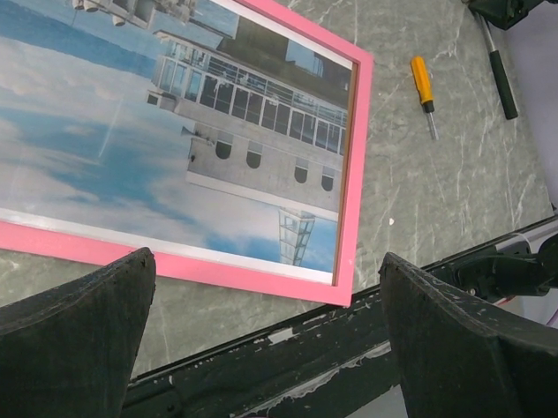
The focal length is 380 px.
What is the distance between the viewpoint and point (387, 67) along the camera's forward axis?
556 millimetres

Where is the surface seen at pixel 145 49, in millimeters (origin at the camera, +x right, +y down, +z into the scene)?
(-132, -158, 377)

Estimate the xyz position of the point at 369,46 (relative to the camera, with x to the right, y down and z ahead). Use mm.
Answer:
(130, -234, 546)

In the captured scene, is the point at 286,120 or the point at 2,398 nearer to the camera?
the point at 2,398

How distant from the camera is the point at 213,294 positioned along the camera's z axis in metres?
0.38

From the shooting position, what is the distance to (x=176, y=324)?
359mm

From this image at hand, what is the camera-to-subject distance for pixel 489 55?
69.7 cm

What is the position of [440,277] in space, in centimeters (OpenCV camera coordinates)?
(22.8, 9.7, 53.5)

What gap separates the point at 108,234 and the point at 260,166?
0.551 ft

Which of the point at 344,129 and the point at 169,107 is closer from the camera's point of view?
the point at 169,107

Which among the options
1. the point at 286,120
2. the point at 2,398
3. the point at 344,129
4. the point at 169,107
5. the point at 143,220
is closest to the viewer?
the point at 2,398

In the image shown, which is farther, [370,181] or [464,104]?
[464,104]

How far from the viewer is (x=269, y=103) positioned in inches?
17.19

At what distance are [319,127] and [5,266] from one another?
1.132ft

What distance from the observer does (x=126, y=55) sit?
1.206 feet

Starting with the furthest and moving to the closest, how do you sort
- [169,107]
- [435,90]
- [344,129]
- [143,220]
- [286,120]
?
[435,90]
[344,129]
[286,120]
[169,107]
[143,220]

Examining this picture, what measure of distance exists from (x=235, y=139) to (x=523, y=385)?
37.3 centimetres

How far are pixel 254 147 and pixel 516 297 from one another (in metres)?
0.50

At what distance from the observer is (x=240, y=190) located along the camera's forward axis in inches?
15.81

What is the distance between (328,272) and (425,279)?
0.33m

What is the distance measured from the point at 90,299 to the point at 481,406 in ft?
0.31

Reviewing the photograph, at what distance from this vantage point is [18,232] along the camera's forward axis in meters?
0.30

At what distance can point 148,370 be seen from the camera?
0.34 metres
